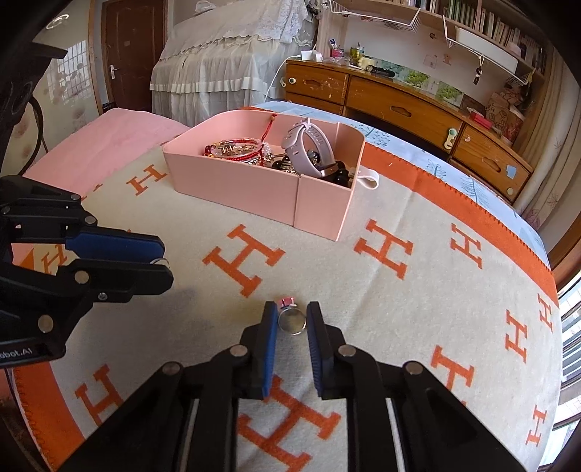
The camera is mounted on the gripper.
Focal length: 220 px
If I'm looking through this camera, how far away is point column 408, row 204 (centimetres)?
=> 20.9 centimetres
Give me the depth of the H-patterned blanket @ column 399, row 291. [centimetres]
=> 14.5 centimetres
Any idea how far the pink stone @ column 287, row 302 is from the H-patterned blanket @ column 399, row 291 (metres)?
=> 0.082 metres
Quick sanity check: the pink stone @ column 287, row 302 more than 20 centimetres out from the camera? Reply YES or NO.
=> NO
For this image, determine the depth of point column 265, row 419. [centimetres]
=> 9.2 centimetres
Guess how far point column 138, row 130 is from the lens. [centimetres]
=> 63.3 centimetres
